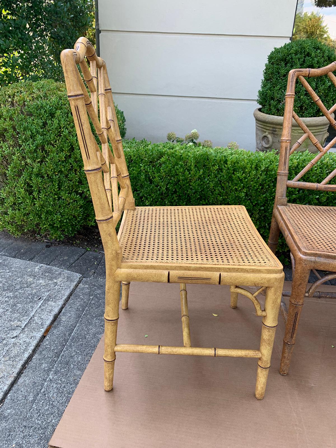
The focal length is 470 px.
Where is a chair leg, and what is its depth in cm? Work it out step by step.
Position in the image: (268, 335)
Edge pixels: (258, 399), (283, 275)
Size in pixels = sqrt((283 - 258)**2 + (399 - 275)**2) = 126 px
Real size ~ 35.4 cm
Depth = focal length * real size / size in pixels = 470 * 35.4 / 126 = 132.0 cm
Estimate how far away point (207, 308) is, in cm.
180.9
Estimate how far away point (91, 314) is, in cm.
177.4
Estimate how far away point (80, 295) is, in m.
1.880
